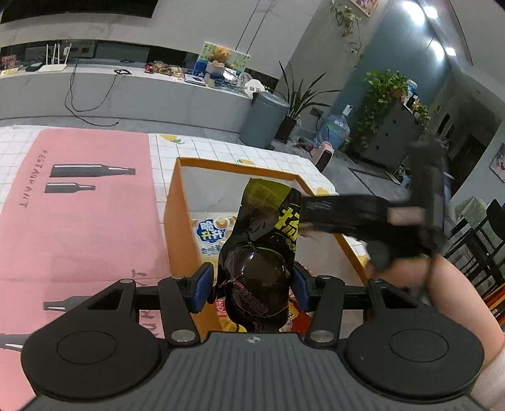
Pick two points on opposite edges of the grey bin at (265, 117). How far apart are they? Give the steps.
Actual size: about 23.8 cm
Opposite edges: (247, 114), (279, 127)
Apparent size = sqrt((279 - 247)^2 + (127 - 114)^2) = 35 px
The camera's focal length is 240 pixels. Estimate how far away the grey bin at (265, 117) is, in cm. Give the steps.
Distance = focal length * actual size / apparent size = 240 * 23.8 / 35 = 163.2 cm
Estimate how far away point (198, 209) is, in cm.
37.0
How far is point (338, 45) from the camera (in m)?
1.676
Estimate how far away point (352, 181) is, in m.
2.093
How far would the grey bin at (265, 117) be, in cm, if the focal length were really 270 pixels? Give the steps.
Distance = focal length * actual size / apparent size = 270 * 23.8 / 35 = 183.6 cm
